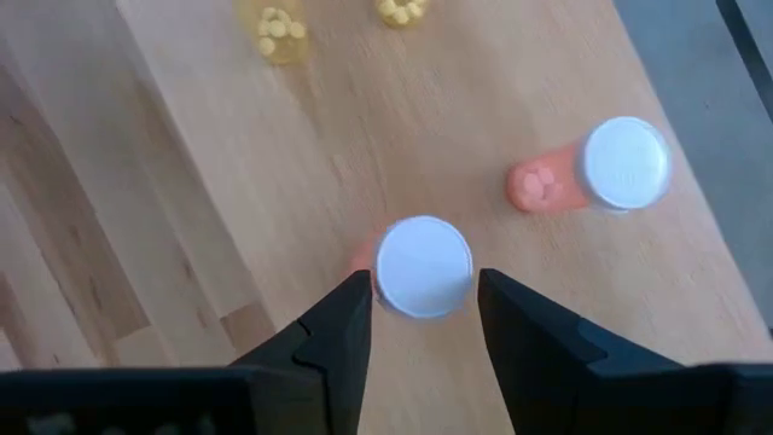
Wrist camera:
What is the current distance between the fingertips and the yellow bottle at [272, 18]? Answer in a sentence. -> Distance from the claw tips to the yellow bottle at [272, 18] is estimated at 5.1 in.
What is the forward (approach-axis) distance from the jaw tips to the pink bottle at [608, 170]? Answer in a sentence. -> Along the tool axis, the pink bottle at [608, 170] sits beyond the tool tip by 0.4 in.
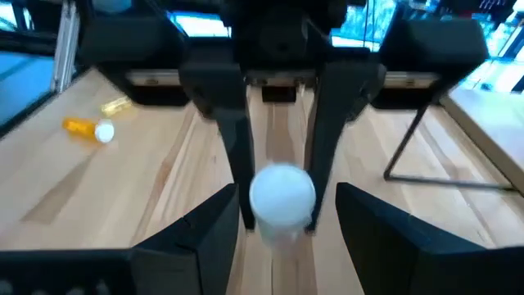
What is the current distance between the fingertips and the orange medicine bottle at [97, 131]? Answer in a sentence. -> Distance from the claw tips to the orange medicine bottle at [97, 131] is estimated at 13.5 in.
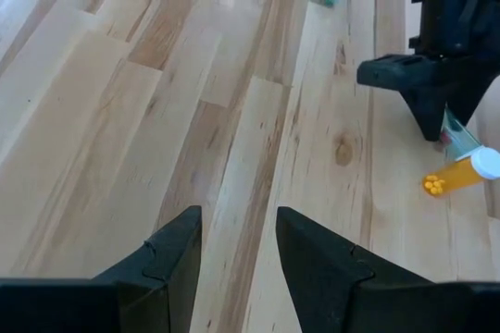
What is the current distance between the fingertips and the yellow bottle? Answer in a sentence. -> Distance from the claw tips to the yellow bottle is estimated at 9.8 in.
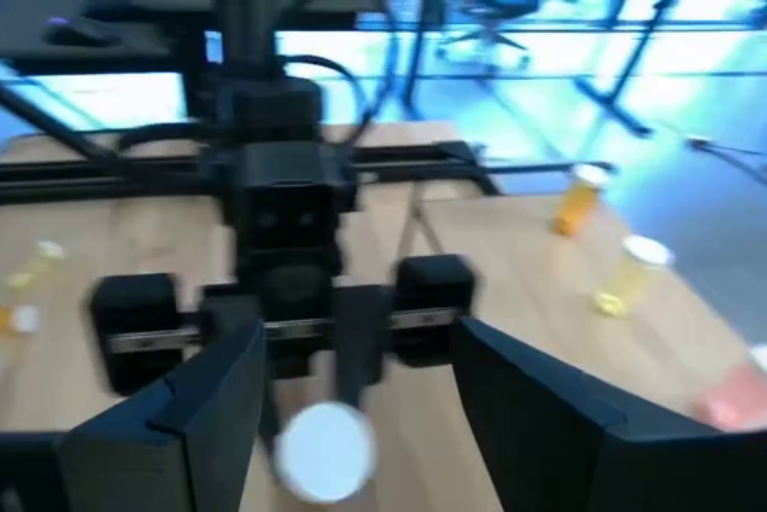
What is the current distance between the fingertips and the yellow bottle at [648, 256]? Answer in a sentence. -> Distance from the claw tips to the yellow bottle at [648, 256] is estimated at 11.7 in.
